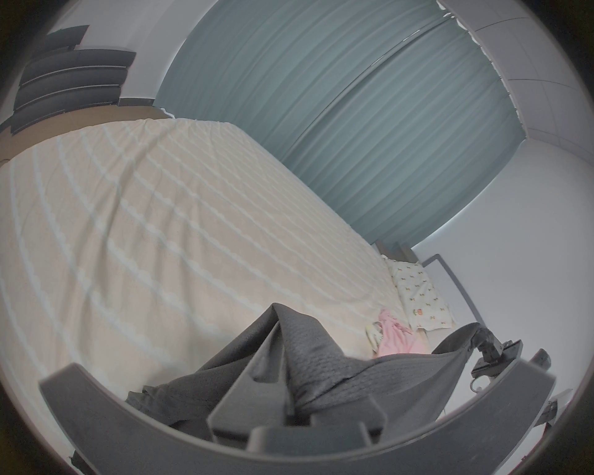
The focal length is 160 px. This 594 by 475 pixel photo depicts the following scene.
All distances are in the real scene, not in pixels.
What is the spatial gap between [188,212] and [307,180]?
1261 mm

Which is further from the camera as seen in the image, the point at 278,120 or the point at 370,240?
the point at 370,240

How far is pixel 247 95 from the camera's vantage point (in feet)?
3.564

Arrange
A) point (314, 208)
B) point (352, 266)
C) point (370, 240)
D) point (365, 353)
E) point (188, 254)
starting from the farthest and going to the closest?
point (370, 240) > point (314, 208) > point (352, 266) > point (365, 353) > point (188, 254)

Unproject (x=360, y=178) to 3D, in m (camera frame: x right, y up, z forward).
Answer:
(0.577, 0.532, 1.346)

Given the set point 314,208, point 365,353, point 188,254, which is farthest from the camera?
point 314,208

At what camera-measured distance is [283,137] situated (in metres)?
1.260

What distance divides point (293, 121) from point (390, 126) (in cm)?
82.4

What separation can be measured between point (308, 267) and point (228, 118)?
1546 millimetres

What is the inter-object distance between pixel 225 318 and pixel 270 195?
498mm

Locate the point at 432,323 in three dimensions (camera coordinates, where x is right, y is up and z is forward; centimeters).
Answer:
(91.8, -58.0, 79.2)

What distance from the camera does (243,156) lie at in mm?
709

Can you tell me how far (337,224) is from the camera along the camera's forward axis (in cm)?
103.1

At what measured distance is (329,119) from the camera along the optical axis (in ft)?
3.694

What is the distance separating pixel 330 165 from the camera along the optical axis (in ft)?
4.369

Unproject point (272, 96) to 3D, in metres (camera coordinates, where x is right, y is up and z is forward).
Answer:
(-0.200, 1.185, 1.078)

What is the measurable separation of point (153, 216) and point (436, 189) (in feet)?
6.503

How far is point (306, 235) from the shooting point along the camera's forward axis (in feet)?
2.064

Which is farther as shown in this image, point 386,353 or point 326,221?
point 326,221

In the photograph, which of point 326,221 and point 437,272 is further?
point 437,272

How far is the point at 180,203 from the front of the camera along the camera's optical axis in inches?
12.29

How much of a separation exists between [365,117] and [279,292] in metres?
1.445

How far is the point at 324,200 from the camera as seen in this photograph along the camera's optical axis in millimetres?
1509
